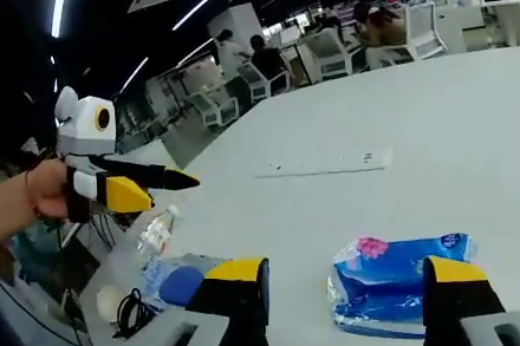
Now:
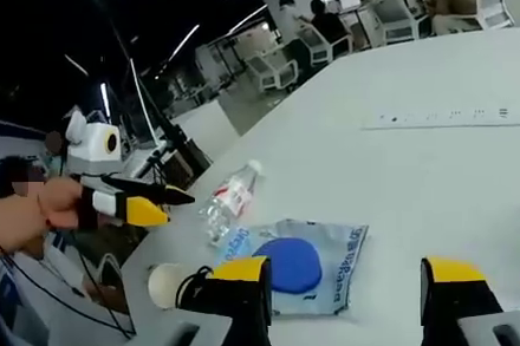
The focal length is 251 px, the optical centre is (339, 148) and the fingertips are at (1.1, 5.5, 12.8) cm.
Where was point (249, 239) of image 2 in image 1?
[165, 267]
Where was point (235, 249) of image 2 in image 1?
[156, 275]
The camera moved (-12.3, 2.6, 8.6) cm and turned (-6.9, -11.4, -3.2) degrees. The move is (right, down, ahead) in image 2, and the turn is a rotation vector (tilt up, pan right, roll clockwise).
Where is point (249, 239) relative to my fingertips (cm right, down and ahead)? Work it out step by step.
Same point in image 1: (165, 267)
Lens distortion: too large to triangulate
Depth ~ 32.6 cm
Right of the camera ~ -12.8 cm
Down from the camera ~ 13.0 cm
Offset = (right, down, depth) - fingertips = (-12.8, 13.0, 32.6) - (1.1, 5.5, 12.8) = (-13.9, 7.5, 19.8) cm
Between the fingers? no
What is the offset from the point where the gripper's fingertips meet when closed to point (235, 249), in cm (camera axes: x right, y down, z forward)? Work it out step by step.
Same point in image 1: (156, 275)
Lens distortion: too large to triangulate
Depth ~ 31.1 cm
Right of the camera ~ -14.6 cm
Down from the camera ~ 14.3 cm
Offset = (right, down, depth) - fingertips = (-14.6, 14.3, 31.1) - (1.1, 5.5, 12.8) = (-15.7, 8.8, 18.3) cm
Between the fingers? no
